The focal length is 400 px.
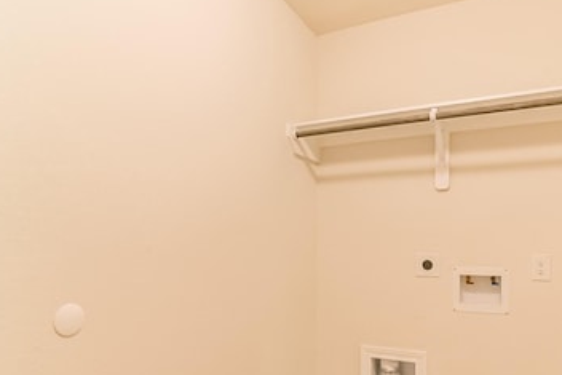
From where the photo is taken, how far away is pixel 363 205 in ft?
6.80

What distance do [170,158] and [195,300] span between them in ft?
1.58

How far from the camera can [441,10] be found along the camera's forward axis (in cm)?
203

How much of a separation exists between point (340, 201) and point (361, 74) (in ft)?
2.29

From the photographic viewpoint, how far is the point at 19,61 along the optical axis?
0.98m

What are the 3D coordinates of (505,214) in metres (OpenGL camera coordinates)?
(1.03, -0.13, -1.73)

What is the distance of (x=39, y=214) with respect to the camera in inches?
38.0

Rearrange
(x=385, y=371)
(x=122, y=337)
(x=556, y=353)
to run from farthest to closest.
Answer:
(x=385, y=371) → (x=556, y=353) → (x=122, y=337)

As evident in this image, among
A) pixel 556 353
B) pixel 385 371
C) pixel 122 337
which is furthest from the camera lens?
pixel 385 371

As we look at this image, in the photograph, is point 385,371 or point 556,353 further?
point 385,371

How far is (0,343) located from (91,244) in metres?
0.29

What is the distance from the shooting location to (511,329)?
164 cm

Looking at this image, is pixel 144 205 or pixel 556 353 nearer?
pixel 144 205

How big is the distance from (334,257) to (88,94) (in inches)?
55.9

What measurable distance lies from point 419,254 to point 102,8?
158 cm

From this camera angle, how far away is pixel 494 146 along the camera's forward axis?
1.80 metres

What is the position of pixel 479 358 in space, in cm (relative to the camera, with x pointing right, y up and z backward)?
(93, -80, -169)

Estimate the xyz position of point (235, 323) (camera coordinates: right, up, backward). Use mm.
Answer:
(-171, -540, -1515)

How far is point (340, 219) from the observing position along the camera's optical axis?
2.12 meters

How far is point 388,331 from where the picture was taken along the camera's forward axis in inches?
75.0

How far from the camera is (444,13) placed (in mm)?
2023

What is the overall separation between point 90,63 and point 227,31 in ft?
2.20

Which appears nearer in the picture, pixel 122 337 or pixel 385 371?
pixel 122 337
